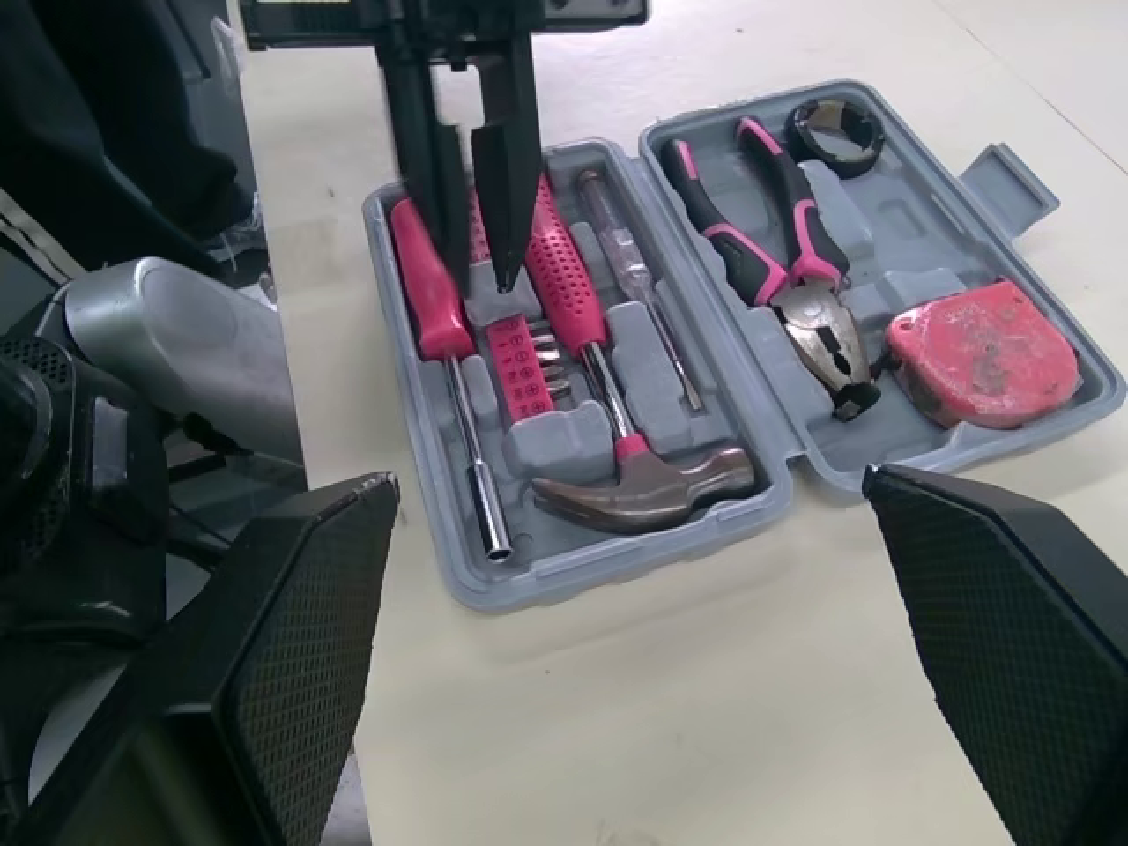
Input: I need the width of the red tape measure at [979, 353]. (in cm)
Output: Around 6.0 centimetres across.
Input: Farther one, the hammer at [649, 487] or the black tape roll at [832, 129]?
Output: Looks like the black tape roll.
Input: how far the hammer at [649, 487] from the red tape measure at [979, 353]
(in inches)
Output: That's roughly 5.2 inches.
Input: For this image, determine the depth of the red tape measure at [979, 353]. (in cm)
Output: About 25.4 centimetres from the camera.
